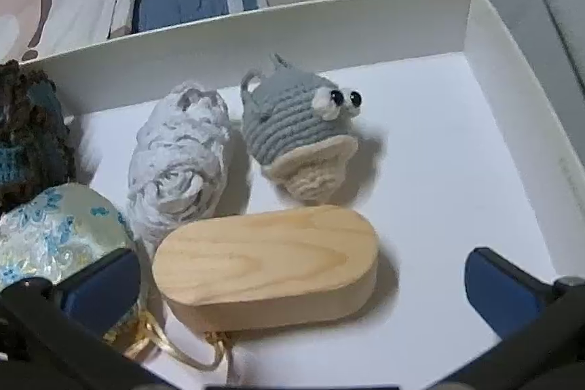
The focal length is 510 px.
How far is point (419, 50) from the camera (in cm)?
29.4
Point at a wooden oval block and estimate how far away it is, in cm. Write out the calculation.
Location: (269, 268)
Opposite edges: (156, 283), (377, 256)
Size in the image = √((377 − 156)² + (283 − 256)²) = 223 px
Physical size ≈ 8.8 cm
Depth = focal length × physical size / size in the image = 510 × 8.8 / 223 = 20.1 cm
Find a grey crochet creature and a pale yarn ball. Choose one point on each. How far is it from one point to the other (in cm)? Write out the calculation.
Grey crochet creature: at (296, 125), depth ≈ 21.7 cm
Pale yarn ball: at (181, 159), depth ≈ 21.5 cm
Offset across the image ≈ 5.2 cm
Depth offset = 21.7 − 21.5 = 0.2 cm
Distance = √(offset across the image² + depth offset²) = √(5.2² + 0.2²) = 5.2 cm
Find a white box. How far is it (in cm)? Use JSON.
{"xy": [520, 91], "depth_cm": 23.0}
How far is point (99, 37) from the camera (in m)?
0.33
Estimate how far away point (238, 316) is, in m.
0.19
